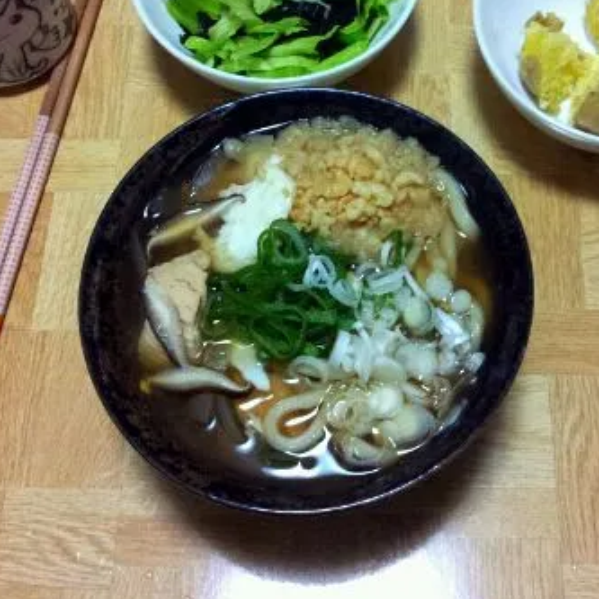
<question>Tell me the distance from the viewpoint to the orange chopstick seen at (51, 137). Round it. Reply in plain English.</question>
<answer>From where the picture was taken, the orange chopstick seen at (51, 137) is about 61 centimetres away.</answer>
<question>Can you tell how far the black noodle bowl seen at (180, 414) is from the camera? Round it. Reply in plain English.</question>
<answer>The estimated depth of the black noodle bowl seen at (180, 414) from the camera is 54 centimetres.</answer>
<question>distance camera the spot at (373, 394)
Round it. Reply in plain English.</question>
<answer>The z-distance from the camera to the spot at (373, 394) is 54 centimetres.</answer>
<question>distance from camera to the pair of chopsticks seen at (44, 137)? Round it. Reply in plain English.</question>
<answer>In camera coordinates, the pair of chopsticks seen at (44, 137) has a depth of 61 centimetres.</answer>
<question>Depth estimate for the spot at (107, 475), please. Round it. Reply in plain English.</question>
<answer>From where the picture was taken, the spot at (107, 475) is about 55 centimetres away.</answer>
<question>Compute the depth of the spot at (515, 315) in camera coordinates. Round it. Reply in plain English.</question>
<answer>The spot at (515, 315) appears at a camera distance of 52 centimetres.</answer>
